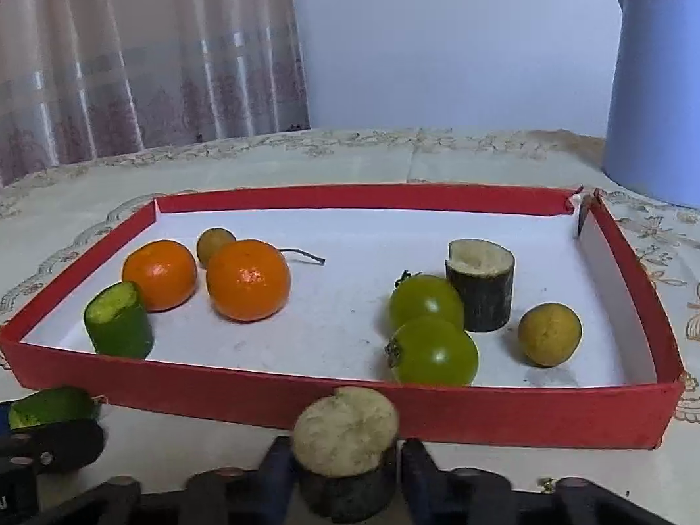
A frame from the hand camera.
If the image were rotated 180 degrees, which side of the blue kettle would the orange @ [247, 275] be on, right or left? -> Right.
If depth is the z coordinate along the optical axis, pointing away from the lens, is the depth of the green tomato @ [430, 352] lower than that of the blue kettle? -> Yes.
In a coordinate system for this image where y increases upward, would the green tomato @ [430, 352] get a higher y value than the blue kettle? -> No.
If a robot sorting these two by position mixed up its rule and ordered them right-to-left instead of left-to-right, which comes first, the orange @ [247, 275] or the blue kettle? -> The blue kettle.
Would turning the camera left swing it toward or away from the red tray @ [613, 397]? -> Away from.
